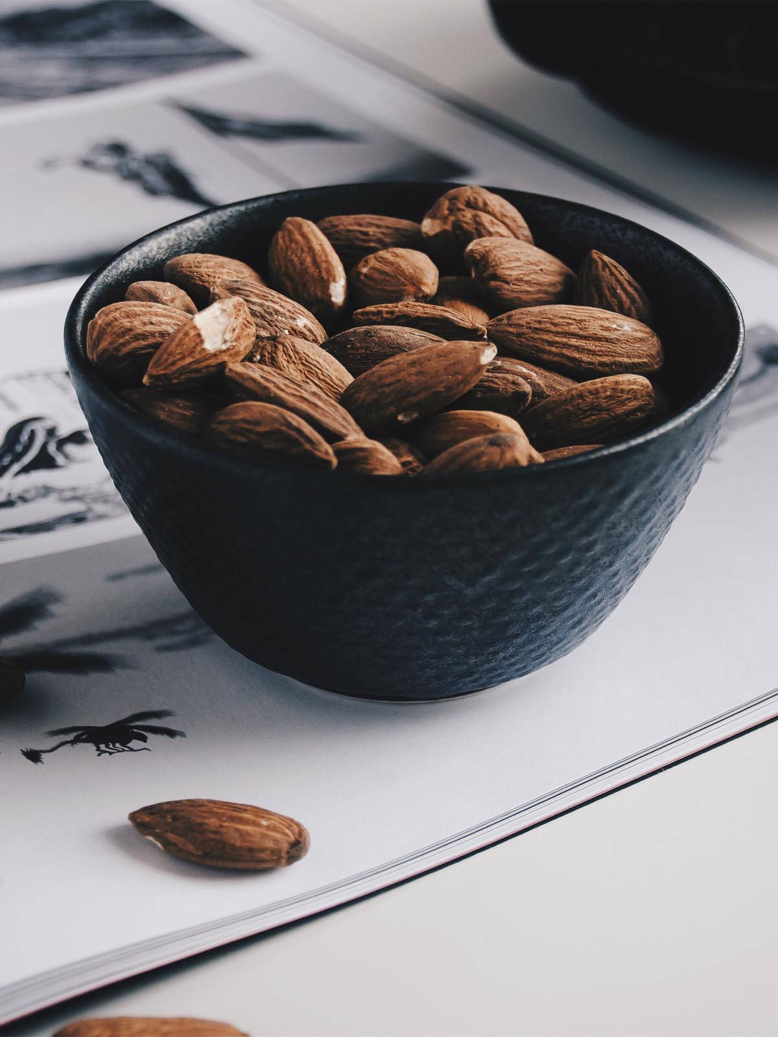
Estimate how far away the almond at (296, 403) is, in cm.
31.1
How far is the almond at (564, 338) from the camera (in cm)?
33.3
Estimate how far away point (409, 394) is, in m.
0.315
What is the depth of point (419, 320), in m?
0.335
